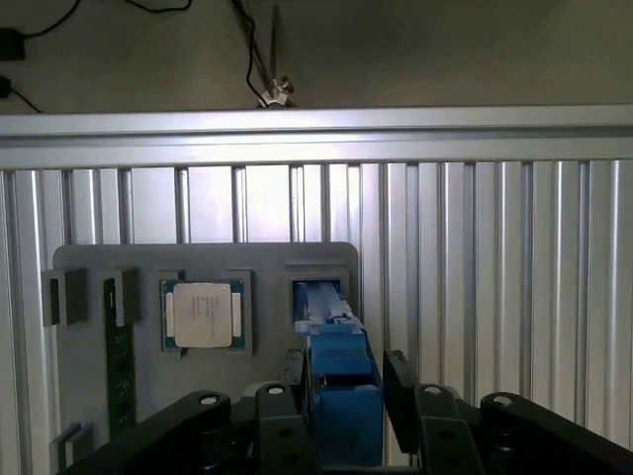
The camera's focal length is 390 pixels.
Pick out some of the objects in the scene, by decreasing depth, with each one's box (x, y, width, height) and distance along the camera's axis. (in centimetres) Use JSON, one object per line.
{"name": "gray plastic board", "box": [53, 242, 306, 204], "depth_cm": 26.5}
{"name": "green RAM module", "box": [103, 279, 33, 160], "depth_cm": 24.8}

